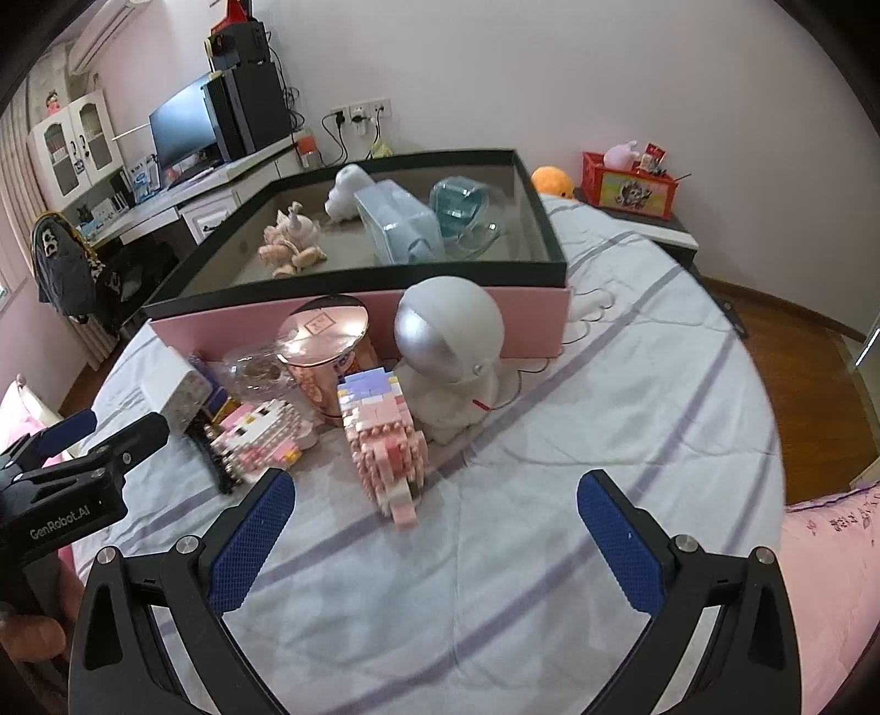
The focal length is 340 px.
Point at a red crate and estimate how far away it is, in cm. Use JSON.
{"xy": [637, 192], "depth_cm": 86.8}
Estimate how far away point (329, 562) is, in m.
0.120
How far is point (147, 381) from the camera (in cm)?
16.1
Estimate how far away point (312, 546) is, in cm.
12.5
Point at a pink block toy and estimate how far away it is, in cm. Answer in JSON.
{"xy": [389, 452], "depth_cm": 10.7}
